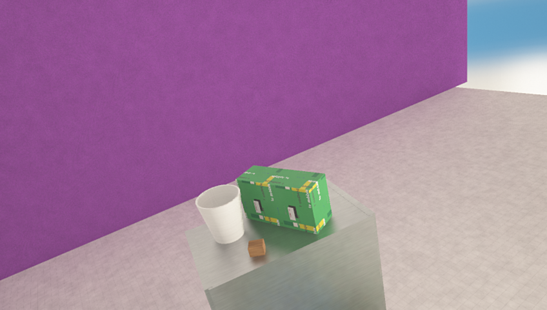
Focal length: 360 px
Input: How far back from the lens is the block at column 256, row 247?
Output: 64.6 cm
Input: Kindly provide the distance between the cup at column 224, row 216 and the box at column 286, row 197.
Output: 12.0 cm
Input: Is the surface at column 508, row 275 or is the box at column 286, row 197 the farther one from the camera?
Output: The surface at column 508, row 275
